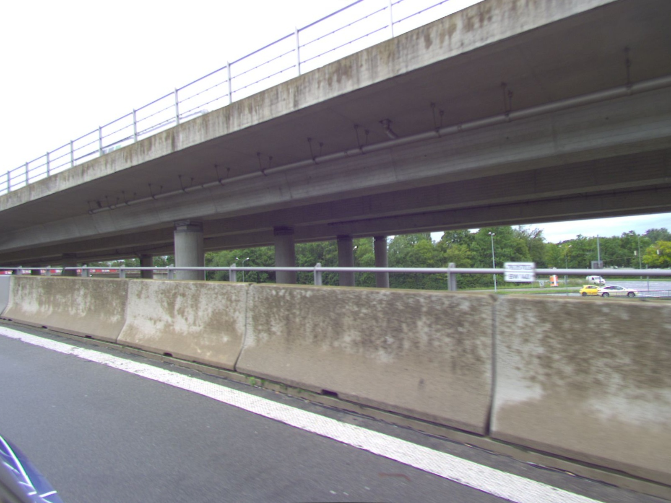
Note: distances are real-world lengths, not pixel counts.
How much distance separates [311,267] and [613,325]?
117 feet

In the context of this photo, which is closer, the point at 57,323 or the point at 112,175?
the point at 57,323

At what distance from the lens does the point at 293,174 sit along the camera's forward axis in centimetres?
1352

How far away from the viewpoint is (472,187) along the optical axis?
17485 millimetres

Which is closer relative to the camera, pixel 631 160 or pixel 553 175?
pixel 631 160

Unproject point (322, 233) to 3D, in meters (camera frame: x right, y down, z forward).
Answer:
(-0.98, -1.38, 32.54)

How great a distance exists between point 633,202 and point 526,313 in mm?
21439

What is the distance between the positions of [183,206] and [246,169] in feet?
15.8

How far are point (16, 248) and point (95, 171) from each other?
20.2 m

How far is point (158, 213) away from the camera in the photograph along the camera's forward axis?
60.4 ft

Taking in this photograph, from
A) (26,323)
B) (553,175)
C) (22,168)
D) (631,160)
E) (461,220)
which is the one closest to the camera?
(26,323)

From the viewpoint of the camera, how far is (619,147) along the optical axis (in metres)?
8.81

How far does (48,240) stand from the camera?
25.8m

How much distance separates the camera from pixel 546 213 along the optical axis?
2296cm

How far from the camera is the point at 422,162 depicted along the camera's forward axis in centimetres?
1089

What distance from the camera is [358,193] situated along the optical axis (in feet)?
42.7

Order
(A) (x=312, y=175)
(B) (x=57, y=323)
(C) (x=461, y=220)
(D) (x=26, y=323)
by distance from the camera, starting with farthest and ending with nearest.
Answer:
(C) (x=461, y=220)
(A) (x=312, y=175)
(D) (x=26, y=323)
(B) (x=57, y=323)

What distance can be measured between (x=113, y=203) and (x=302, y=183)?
35.0ft

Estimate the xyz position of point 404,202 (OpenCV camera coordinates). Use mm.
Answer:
(3233, -2225, 19480)

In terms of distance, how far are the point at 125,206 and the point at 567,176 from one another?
1720 cm

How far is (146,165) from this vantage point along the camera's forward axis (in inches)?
496

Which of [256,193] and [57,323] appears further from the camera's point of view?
[256,193]

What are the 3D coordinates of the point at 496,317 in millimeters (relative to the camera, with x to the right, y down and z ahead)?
(15443, 6166, 39815)
